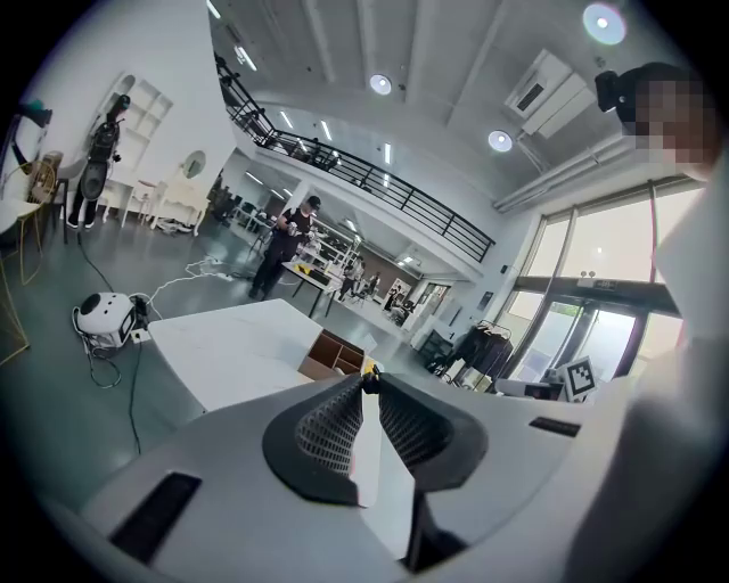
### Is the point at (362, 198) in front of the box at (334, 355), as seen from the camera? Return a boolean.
False

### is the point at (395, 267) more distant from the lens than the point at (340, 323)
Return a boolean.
True

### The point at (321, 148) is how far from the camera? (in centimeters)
458

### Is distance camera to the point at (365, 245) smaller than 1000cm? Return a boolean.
True

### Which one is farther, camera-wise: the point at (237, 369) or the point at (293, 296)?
point at (293, 296)

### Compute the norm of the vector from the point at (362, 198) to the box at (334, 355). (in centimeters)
421

